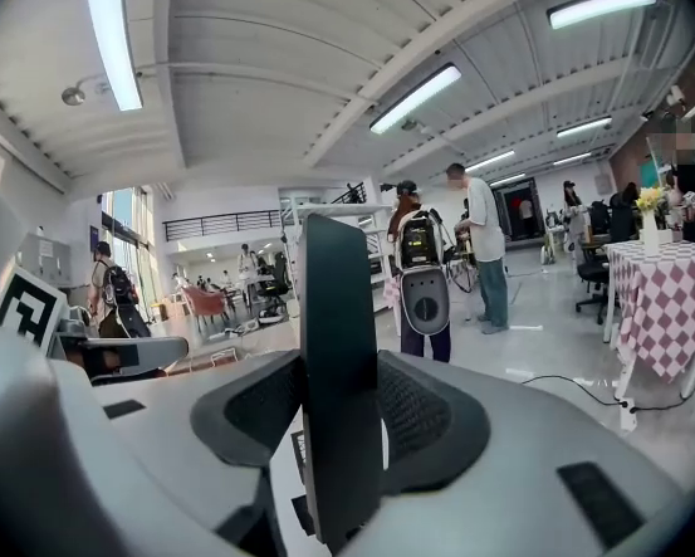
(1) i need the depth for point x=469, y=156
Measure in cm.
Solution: 368.2 cm.
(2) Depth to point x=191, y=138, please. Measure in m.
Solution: 1.585 m.
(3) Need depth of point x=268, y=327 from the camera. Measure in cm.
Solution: 263.3 cm.
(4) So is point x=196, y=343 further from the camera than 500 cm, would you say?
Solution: No.
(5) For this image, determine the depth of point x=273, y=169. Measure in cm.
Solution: 272.0 cm.
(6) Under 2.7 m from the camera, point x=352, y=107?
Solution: Yes.
